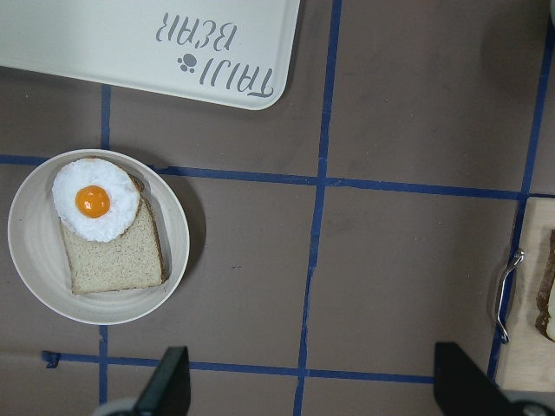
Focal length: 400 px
Relative to the gripper, the plate @ (37, 250) is on the left.
The fingertips would draw level with the plate @ (37, 250) after a forward move of 30.1 cm.
